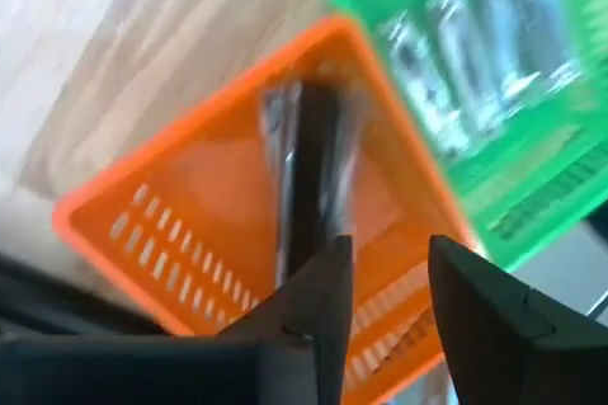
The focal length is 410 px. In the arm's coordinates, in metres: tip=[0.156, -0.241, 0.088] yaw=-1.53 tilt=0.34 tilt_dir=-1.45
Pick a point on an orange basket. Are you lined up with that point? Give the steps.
Orange basket: pixel (192, 240)
Where the gripper would land: (330, 179)
Gap right in the image ≈ -0.058 m
Gap up in the image ≈ -0.033 m
Image right, in the arm's axes = (cos(yaw), sin(yaw)) = (cos(-1.53), sin(-1.53)) = (0.041, -0.999)
Image up, in the arm's axes = (-sin(yaw), cos(yaw)) = (0.999, 0.041)
Move = gap right × image right + gap up × image up = -0.058 × (0.041, -0.999) + (-0.033) × (0.999, 0.041) = (-0.035, 0.057) m
Goal = tip + move = (0.156, -0.241) + (-0.035, 0.057) = (0.121, -0.184) m
Distance to move = √((-0.035)² + 0.057²) = 0.067 m
Lined up (within 0.02 m)? 0.067 ≥ 0.02, so no
